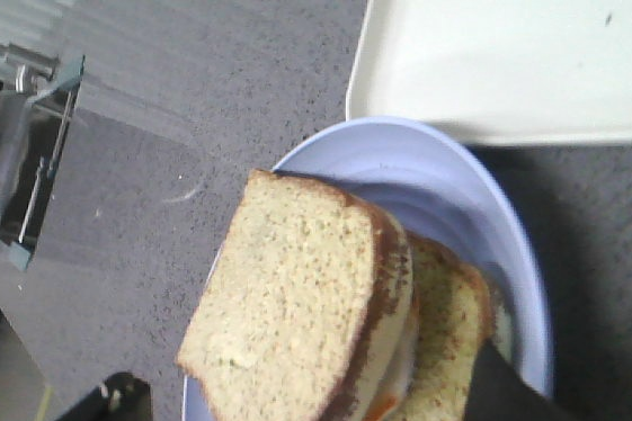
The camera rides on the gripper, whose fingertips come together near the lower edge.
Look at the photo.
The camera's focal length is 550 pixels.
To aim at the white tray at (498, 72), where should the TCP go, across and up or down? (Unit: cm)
Approximately 8.0 centimeters to the right and 6.1 centimeters up.
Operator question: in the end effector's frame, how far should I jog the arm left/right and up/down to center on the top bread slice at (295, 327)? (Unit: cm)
Aligning the claw with the top bread slice at (295, 327) in the end effector's frame takes 0.3 centimeters to the left and 2.7 centimeters down.
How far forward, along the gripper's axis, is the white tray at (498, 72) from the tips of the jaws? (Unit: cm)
The white tray at (498, 72): 14.3 centimeters.
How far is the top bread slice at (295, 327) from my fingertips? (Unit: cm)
Around 9.1 centimeters, I'd say.
